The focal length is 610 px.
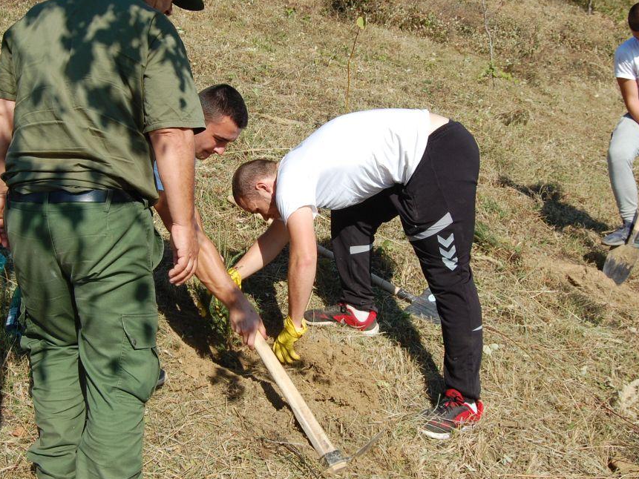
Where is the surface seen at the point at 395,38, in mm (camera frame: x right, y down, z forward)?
(1306, -3457, 10543)

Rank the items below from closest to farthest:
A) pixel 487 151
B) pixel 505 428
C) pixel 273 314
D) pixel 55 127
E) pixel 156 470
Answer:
1. pixel 55 127
2. pixel 156 470
3. pixel 505 428
4. pixel 273 314
5. pixel 487 151

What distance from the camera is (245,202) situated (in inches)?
127

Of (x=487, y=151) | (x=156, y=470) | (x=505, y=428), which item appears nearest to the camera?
(x=156, y=470)

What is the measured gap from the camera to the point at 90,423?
203 cm

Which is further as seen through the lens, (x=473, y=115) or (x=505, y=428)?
(x=473, y=115)

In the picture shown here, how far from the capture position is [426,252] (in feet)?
9.91

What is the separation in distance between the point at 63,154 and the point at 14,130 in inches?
8.8

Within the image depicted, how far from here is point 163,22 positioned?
193 cm

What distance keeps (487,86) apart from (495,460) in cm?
754

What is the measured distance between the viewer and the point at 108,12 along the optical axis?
1852mm

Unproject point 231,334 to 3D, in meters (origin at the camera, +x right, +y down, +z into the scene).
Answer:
(-0.50, 0.54, 3.49)

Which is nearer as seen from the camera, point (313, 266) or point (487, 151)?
point (313, 266)

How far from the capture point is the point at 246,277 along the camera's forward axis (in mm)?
3710

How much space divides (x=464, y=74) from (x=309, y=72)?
125 inches

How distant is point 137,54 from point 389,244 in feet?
10.3

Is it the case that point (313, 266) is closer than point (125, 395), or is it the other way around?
point (125, 395)

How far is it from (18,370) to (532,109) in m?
8.27

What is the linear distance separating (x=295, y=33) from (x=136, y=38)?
7959mm

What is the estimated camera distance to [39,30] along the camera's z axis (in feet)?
6.16

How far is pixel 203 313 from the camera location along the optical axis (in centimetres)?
355

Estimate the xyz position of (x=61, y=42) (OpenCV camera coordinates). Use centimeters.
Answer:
(-82, -62, 185)

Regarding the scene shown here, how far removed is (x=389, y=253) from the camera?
4655mm
